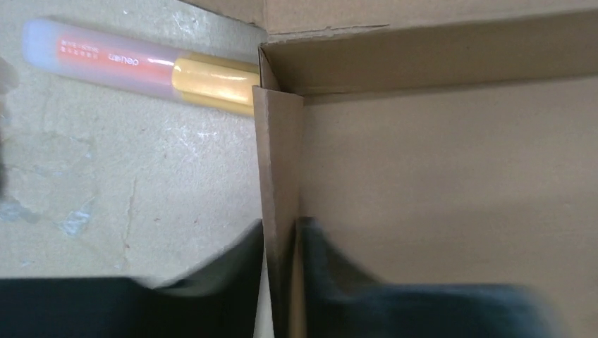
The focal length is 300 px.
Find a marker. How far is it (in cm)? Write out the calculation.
Location: (121, 63)
Endpoints: (134, 91), (145, 41)
Size in pixels = √((145 - 134)² + (91 - 41)²) = 51 px
Real size ≈ 2.4 cm
Depth = focal length × real size / size in pixels = 300 × 2.4 / 51 = 14.1 cm
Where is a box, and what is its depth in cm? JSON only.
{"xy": [426, 98], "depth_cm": 14.8}
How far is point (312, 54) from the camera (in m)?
0.10
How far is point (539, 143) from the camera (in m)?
0.15
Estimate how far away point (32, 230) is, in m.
0.17
